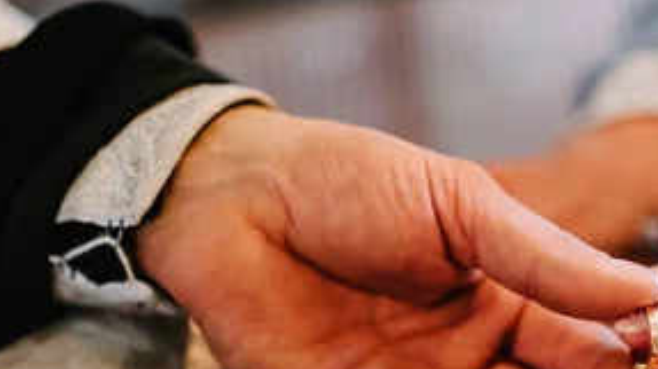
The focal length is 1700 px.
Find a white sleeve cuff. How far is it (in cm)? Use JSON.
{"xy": [134, 191], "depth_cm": 49.5}
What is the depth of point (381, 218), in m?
0.478
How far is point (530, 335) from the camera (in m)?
0.508
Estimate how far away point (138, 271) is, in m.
0.507
